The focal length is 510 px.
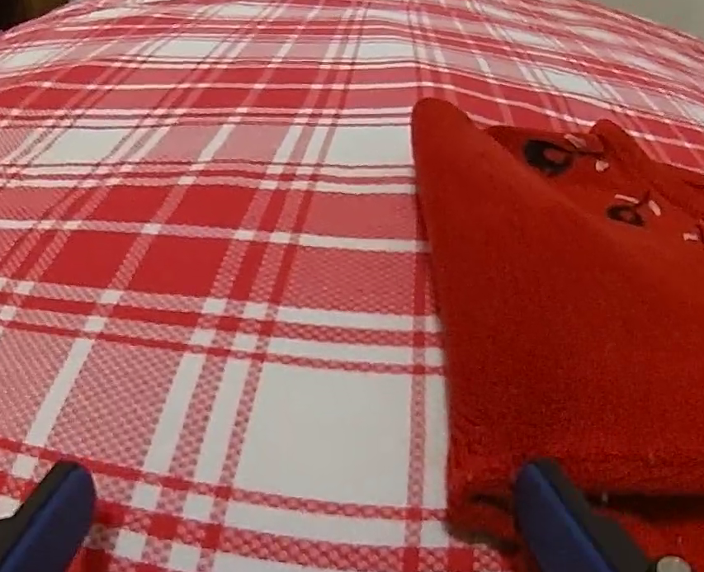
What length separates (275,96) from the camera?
298 millimetres

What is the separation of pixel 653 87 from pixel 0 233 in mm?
552

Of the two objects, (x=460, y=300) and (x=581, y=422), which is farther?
(x=460, y=300)

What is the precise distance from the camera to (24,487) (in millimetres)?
106

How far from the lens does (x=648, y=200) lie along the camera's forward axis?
0.773ft

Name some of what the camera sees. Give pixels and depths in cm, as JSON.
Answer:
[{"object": "red sweater", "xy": [672, 325], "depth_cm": 13.5}]

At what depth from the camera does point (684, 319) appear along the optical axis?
139 millimetres

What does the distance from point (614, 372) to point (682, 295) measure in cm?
6.1

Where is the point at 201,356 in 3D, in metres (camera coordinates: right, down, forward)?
(-0.045, 0.021, 0.146)

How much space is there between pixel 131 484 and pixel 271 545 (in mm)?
39

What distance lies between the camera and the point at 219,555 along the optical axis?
4.01 inches

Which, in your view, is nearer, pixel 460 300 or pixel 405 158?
pixel 460 300

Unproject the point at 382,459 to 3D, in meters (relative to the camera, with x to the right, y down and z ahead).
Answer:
(0.008, 0.044, 0.125)

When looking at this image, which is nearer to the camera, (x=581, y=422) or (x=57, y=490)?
(x=57, y=490)

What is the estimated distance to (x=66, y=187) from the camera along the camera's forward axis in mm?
215

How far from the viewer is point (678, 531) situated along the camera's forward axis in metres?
0.10

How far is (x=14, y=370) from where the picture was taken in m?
0.13

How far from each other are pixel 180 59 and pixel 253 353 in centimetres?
29.8
